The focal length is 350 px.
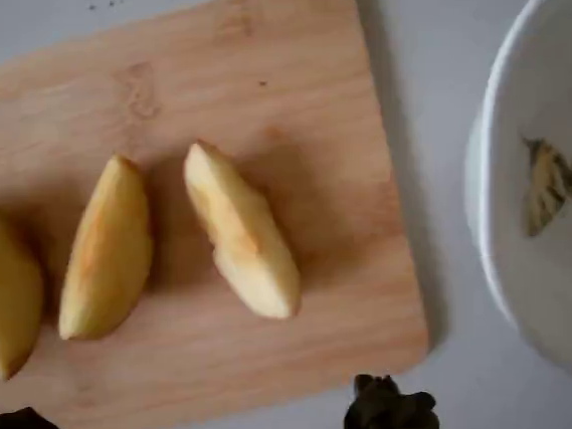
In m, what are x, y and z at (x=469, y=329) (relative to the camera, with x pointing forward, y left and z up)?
(0.175, -0.091, -0.057)

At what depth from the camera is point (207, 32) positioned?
0.18 metres

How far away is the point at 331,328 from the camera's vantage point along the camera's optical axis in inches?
6.69

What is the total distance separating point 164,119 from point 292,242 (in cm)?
9.0

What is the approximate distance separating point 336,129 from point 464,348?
4.96 inches

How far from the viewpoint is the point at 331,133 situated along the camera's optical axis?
0.18m

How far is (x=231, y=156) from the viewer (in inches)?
7.01

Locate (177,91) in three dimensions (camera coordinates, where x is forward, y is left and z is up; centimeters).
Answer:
(18.1, 5.5, 6.2)

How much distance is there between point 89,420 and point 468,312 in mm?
202

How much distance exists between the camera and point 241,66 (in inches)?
7.15

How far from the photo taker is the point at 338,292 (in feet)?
0.56

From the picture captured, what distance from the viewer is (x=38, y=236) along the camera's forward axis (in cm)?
17.5

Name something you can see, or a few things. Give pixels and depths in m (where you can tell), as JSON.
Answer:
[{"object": "bowl", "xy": [565, 284]}, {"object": "cutting board", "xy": [272, 104], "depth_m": 0.180}, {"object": "apple slice", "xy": [242, 231], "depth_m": 0.147}]

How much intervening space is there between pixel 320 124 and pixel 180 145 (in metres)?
0.07

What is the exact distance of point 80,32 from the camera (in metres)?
0.18
